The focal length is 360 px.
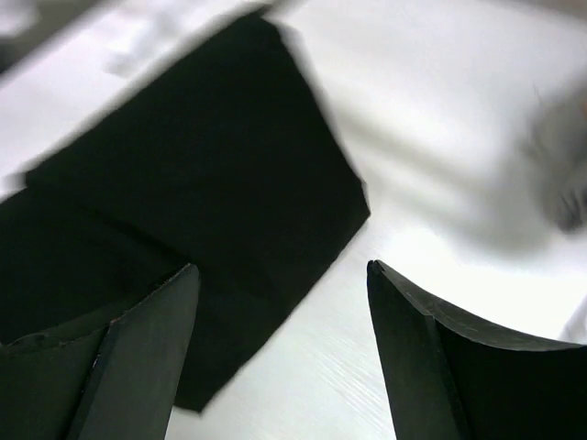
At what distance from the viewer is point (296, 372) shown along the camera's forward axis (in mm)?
363

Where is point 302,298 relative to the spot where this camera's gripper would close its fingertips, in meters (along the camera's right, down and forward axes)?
(0.012, 0.061, 0.236)

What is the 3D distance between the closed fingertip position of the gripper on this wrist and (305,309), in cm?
24.4

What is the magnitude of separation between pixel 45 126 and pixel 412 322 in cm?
61.8

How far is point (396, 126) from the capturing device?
43.2cm

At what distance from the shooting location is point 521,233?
0.368m

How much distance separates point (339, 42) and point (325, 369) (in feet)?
1.351

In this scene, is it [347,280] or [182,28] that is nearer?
[347,280]

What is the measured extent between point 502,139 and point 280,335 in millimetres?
327

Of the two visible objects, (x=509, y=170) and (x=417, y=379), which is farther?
(x=509, y=170)

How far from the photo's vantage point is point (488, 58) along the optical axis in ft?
1.449

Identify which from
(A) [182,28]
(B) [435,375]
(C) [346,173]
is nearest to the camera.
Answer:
(B) [435,375]

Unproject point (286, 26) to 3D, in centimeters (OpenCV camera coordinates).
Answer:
(-1.2, -28.0, 51.3)

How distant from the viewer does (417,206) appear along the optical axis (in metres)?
0.396

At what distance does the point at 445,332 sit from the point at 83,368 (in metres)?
0.073

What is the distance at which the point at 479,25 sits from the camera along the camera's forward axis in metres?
0.459

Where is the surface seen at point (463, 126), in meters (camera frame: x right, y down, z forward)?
(0.195, -0.111, 0.417)

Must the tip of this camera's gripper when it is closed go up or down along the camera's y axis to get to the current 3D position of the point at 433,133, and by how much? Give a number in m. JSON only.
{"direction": "up", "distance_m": 0.123}

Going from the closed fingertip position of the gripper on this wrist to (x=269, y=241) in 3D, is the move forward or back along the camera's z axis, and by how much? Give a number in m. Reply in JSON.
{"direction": "forward", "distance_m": 0.244}

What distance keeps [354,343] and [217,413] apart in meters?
0.155

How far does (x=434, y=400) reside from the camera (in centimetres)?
7.8

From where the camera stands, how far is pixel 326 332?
0.371 metres

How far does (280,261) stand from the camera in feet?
1.279

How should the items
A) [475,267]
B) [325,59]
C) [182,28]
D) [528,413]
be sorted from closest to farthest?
[528,413], [475,267], [325,59], [182,28]

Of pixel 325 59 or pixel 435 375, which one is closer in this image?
pixel 435 375

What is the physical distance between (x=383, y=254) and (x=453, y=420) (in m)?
0.323

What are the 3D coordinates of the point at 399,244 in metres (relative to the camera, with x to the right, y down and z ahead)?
(0.111, 0.023, 0.386)
